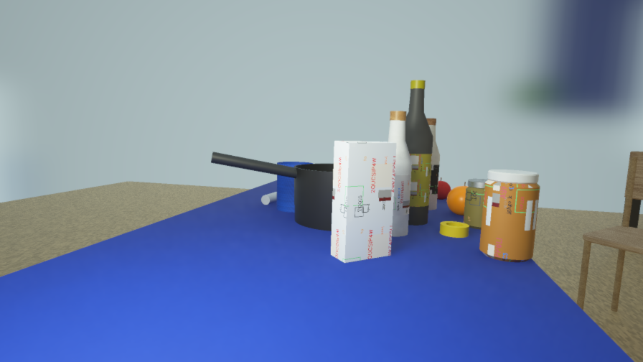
> How far into the scene is the jar at column 509, row 215, counting from the camera? Round it.
0.57 m
> Which is the closer of the two, the box at column 362, row 200 or the bottle at column 418, row 154?
the box
> Let me know whether the point at column 196, row 209 is farther from the camera than 1.3 m. Answer yes or no.
no
> Estimate depth: the point at column 618, row 235. Round it.
1.78 m
> What is the Euclidean distance between the bottle at column 418, row 154 and the jar at column 509, row 215? Round it.
0.25 m
> More than 0.44 m between the camera and the point at column 301, row 213? Answer yes or no.
yes
> What's the range from the camera to the point at column 260, row 169? Round it.
0.75 m
